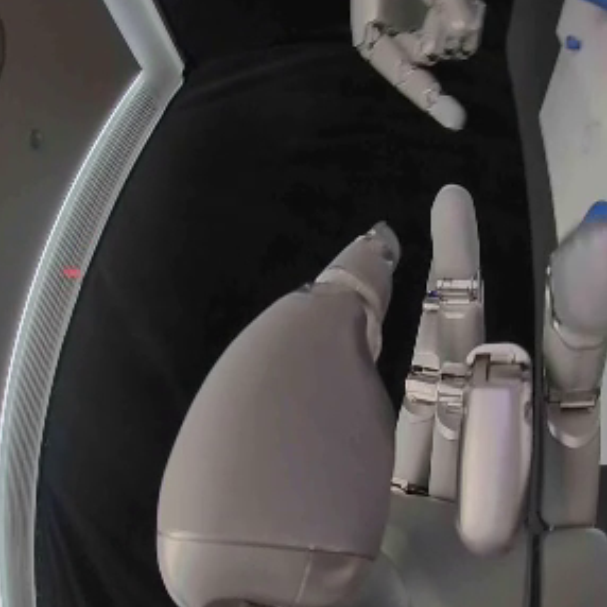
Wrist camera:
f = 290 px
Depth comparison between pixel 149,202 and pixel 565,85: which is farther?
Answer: The farther one is pixel 149,202.
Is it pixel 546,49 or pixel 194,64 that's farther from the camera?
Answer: I'd go with pixel 194,64.
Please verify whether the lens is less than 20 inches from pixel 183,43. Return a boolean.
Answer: False
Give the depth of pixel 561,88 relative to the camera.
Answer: Around 8.5 inches.
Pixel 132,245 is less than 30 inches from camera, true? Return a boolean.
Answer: False
